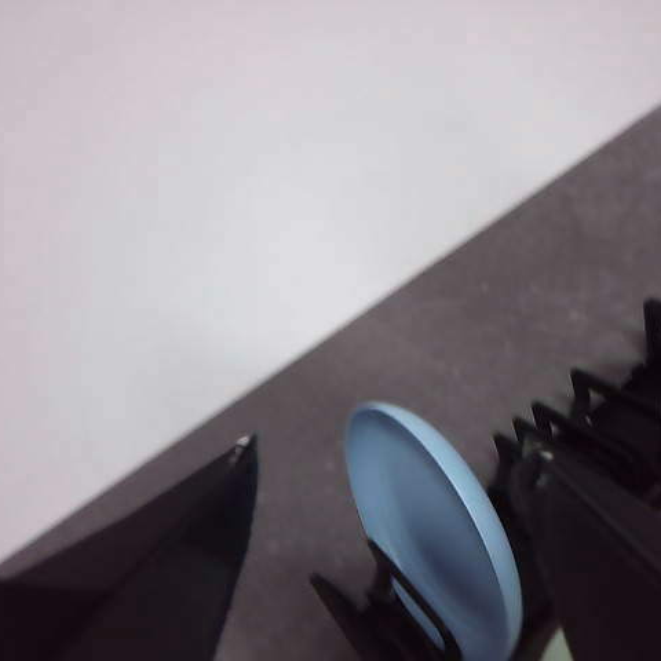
1. Tell me how to nudge the arm so it's aiming right at the light blue plate at 441,530. Measure in millimeters. Roughly is fine.
right by 39; down by 232
2. Please estimate how far the light blue plate at 441,530 lies ahead of the gripper tips along its pointing axis. Measure in millimeters. Roughly is fine. Leave out the unit.
271
